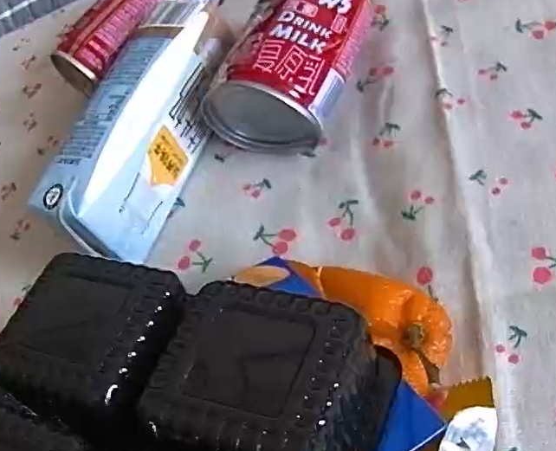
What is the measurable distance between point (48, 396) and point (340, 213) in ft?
0.440

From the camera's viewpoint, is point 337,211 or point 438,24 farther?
point 438,24

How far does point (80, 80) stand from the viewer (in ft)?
1.018

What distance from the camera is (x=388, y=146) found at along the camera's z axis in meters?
0.251

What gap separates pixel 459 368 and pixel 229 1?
241mm

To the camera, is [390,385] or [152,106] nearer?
[390,385]

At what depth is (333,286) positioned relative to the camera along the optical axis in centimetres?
20.7

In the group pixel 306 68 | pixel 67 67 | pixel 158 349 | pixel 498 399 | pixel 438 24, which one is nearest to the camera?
pixel 158 349

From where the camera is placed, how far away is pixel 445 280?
211mm

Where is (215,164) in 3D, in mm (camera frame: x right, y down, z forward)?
(-28, -28, 282)

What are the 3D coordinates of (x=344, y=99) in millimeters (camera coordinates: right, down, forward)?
(28, -56, 276)

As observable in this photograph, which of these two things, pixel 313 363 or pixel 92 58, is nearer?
pixel 313 363

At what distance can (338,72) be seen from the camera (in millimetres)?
245

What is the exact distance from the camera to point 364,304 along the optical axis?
0.643 feet

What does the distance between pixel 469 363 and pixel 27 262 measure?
21.1 centimetres

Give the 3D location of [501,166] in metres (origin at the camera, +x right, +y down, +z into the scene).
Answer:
(0.083, -0.024, 0.228)

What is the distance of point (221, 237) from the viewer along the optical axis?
0.850 ft

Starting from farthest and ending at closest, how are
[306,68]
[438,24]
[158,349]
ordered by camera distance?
1. [438,24]
2. [306,68]
3. [158,349]

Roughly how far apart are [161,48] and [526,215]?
0.531 feet

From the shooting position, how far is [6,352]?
16.0cm

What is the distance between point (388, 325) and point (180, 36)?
153mm

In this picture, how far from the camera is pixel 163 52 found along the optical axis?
25.9 centimetres

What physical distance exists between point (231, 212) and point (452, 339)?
0.109 meters
